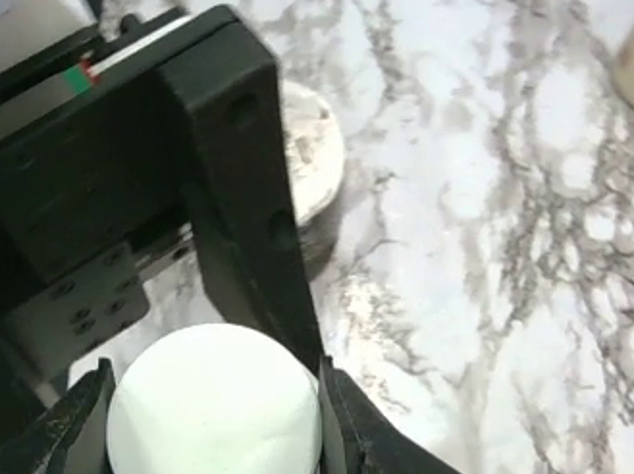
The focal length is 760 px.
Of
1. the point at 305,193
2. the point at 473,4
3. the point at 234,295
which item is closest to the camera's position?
the point at 234,295

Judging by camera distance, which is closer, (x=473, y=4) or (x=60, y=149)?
(x=60, y=149)

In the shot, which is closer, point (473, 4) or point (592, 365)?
point (592, 365)

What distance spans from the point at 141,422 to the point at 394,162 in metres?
0.441

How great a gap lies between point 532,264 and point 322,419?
411mm

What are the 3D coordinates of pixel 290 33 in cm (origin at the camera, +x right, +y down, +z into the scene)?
(-2.2, -15.9, 60.6)

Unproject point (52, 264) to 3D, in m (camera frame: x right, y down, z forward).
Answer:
(-0.060, 0.006, 0.167)

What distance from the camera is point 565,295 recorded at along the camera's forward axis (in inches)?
20.17

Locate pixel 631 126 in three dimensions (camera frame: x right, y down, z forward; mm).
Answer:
(226, -79, 573)

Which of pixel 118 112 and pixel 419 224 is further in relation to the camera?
pixel 419 224

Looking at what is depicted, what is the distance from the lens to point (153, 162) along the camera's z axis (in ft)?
0.538

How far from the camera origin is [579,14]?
619 millimetres

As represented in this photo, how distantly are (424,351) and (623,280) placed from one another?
14.3 cm

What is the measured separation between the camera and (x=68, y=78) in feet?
0.462

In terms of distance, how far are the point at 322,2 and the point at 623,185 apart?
0.878 ft

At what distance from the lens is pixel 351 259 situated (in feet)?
1.706

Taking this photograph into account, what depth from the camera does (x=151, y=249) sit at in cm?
20.1

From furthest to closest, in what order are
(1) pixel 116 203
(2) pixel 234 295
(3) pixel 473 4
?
1. (3) pixel 473 4
2. (2) pixel 234 295
3. (1) pixel 116 203

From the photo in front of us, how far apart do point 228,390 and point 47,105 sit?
63mm

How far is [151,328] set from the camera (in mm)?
493

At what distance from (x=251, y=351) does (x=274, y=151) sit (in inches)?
1.71

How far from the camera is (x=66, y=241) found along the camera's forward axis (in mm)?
164

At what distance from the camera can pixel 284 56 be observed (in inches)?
23.45
